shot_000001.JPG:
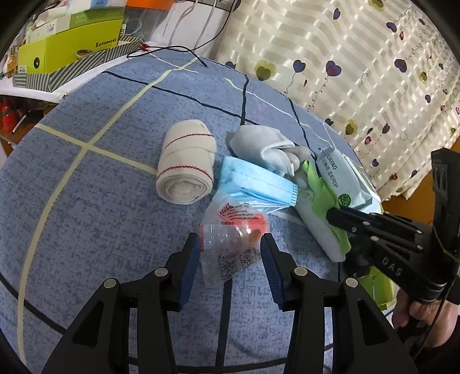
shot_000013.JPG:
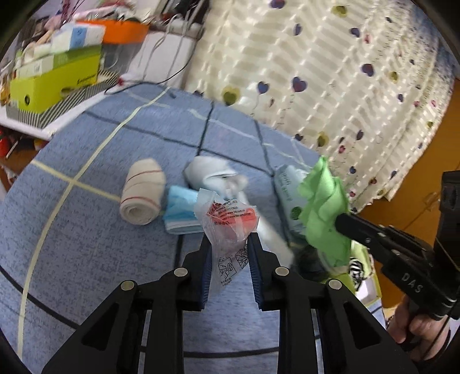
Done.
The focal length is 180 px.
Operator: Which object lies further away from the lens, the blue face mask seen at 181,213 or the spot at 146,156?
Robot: spot at 146,156
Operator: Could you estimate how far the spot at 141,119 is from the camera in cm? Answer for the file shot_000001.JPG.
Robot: 18.0
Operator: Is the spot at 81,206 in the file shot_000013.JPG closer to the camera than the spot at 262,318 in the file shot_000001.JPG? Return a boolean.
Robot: False
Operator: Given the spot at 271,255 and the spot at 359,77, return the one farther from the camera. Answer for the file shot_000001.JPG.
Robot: spot at 359,77
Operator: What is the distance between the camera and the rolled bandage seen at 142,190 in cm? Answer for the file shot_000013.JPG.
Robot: 16.7
